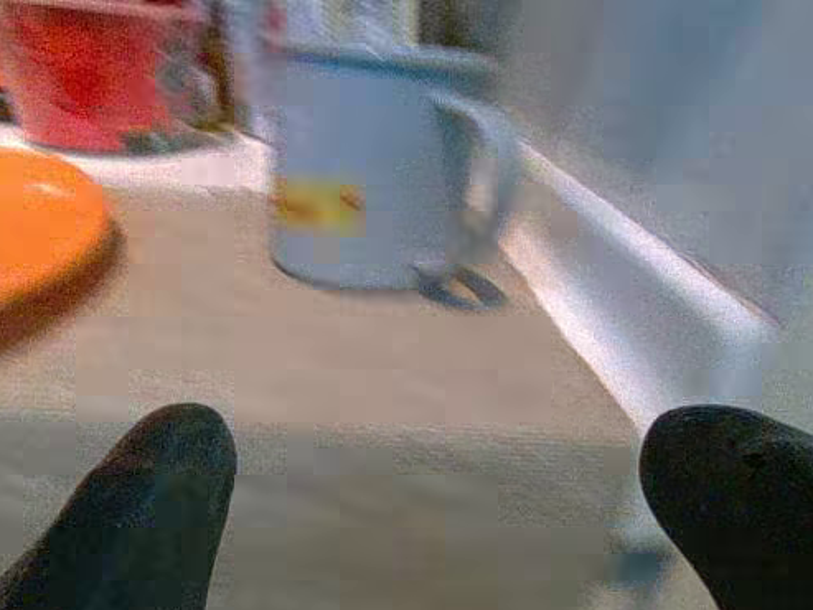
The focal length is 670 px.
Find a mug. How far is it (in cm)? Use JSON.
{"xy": [383, 132], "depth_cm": 21.9}
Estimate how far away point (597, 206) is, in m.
0.264
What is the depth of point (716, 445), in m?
0.084
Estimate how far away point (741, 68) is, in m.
0.182
